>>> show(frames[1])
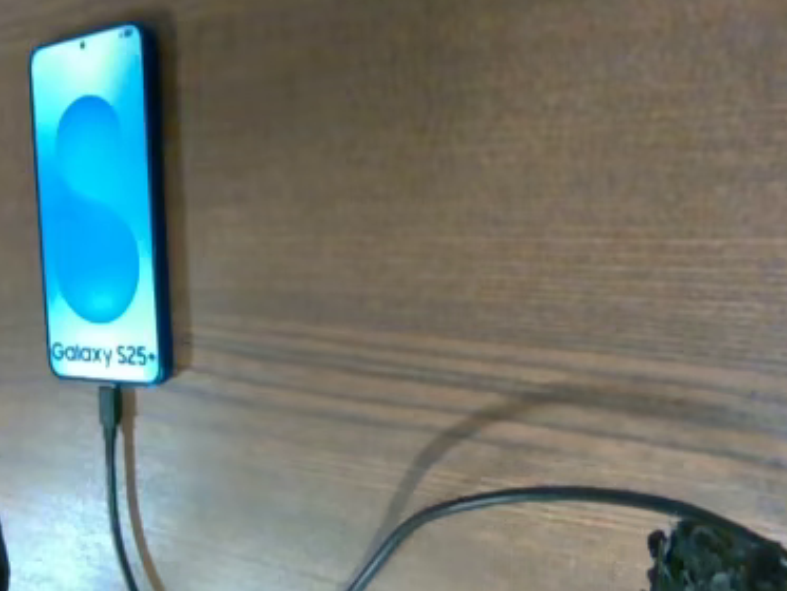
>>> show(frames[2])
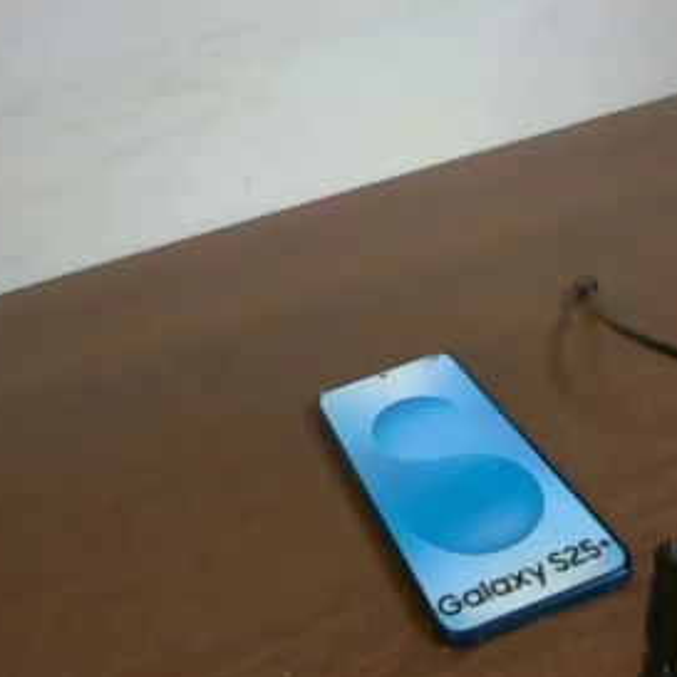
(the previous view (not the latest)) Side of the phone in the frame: left.
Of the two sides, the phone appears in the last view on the right.
